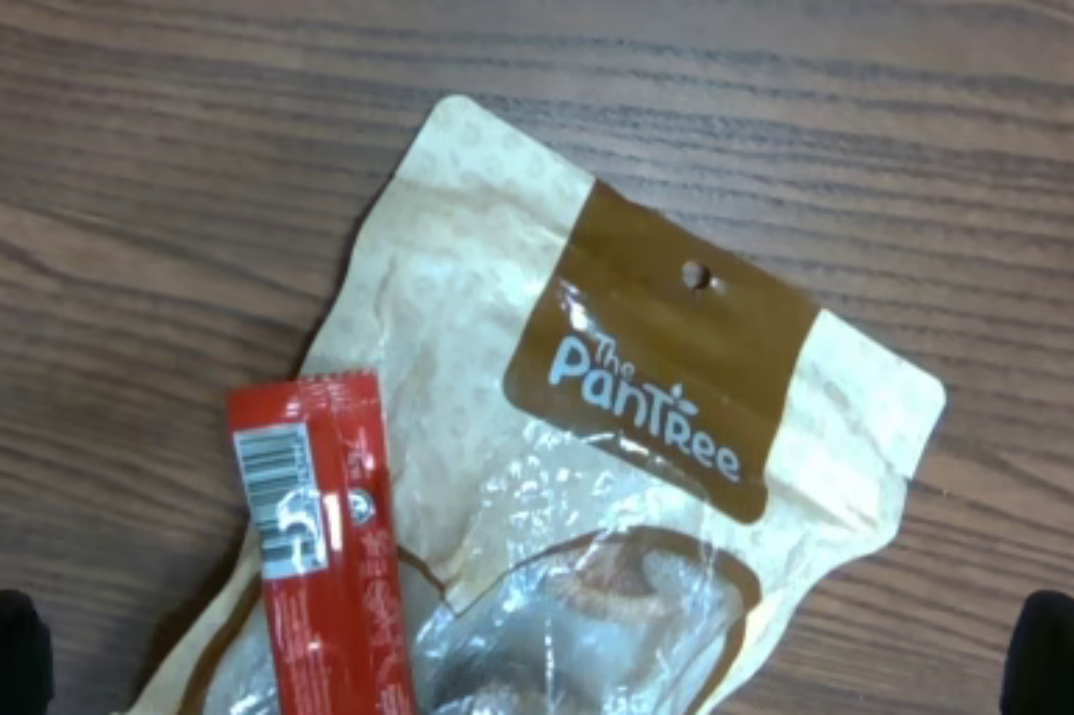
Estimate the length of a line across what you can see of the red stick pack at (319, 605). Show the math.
True span ~ 2.8 cm
Edges: (267, 612), (400, 596)
Apparent span = sqrt((400 - 267)**2 + (612 - 596)**2) = 134 px
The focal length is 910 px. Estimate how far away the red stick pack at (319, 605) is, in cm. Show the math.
Distance = focal length * true span / apparent span = 910 * 2.8 / 134 = 19.0 cm
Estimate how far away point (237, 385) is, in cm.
21.8
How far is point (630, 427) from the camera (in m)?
0.205
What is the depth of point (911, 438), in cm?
23.9
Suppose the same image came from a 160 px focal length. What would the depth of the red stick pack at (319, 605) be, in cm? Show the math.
Distance = focal length * true span / apparent span = 160 * 2.8 / 134 = 3.3 cm
